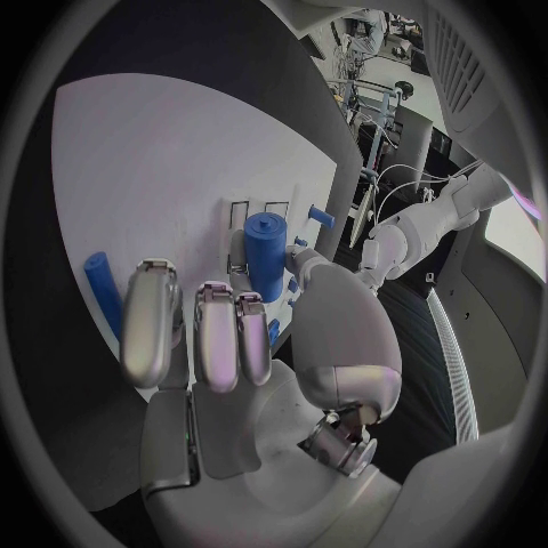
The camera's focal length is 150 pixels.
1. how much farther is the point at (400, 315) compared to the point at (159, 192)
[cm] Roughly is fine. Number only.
146
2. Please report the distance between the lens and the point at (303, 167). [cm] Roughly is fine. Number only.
19
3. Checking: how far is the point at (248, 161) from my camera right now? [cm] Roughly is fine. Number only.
12
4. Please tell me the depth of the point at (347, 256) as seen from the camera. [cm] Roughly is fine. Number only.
206
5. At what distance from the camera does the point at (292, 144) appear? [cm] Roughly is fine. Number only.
16
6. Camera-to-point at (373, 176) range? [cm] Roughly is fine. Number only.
98
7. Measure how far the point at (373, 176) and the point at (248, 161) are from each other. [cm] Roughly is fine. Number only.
133
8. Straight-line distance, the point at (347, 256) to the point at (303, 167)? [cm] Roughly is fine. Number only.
216
